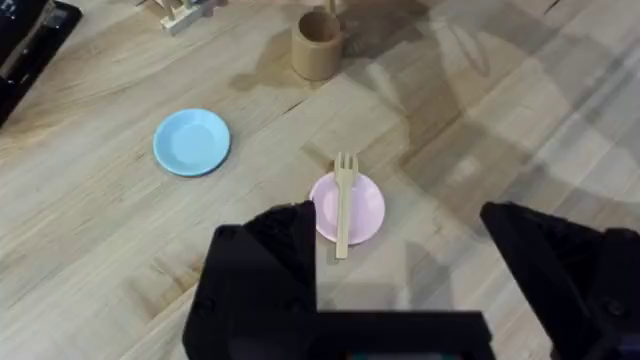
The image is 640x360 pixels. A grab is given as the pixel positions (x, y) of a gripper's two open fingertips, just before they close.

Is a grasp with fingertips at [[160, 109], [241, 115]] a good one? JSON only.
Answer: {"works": false, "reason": "slips"}

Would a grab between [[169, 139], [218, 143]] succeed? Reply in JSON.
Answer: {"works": false, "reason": "too_narrow"}

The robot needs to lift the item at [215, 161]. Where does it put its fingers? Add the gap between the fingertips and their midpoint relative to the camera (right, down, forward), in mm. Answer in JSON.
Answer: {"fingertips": [[154, 163], [232, 126]], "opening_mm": 90, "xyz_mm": [-133, -42, 393]}

